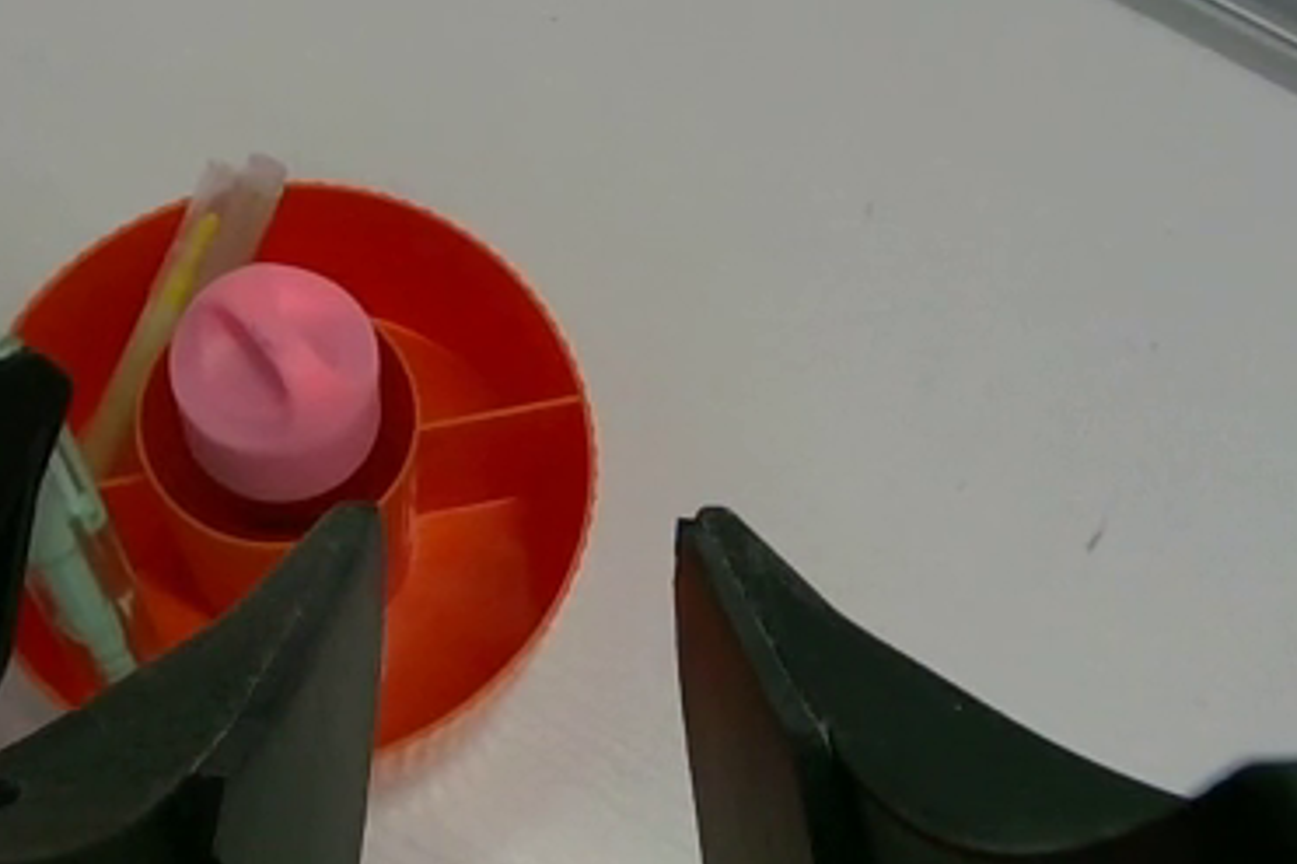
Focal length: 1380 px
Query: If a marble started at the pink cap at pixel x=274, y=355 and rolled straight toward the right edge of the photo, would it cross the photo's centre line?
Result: Yes
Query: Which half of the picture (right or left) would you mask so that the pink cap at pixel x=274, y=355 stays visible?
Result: Right
